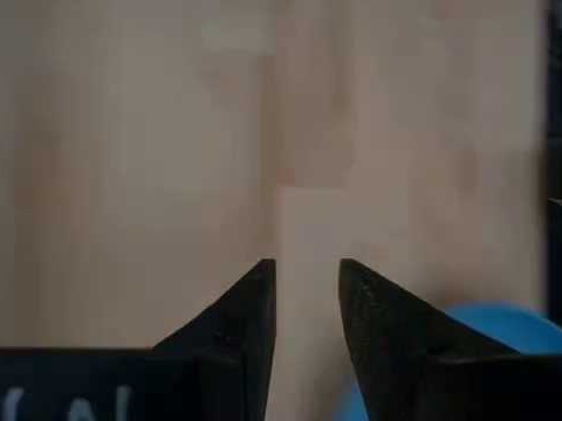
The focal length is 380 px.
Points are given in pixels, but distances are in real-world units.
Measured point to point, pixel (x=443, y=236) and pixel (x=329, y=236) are 82 millimeters apart.
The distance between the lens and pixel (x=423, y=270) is 251 millimeters.
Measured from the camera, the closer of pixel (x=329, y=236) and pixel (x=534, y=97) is pixel (x=329, y=236).
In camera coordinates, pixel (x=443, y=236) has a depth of 256 millimeters.
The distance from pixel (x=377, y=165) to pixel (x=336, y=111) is 43 millimeters.
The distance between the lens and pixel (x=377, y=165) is 245 millimeters.
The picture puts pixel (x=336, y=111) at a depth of 240 millimeters.
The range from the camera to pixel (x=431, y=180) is 255 millimeters.
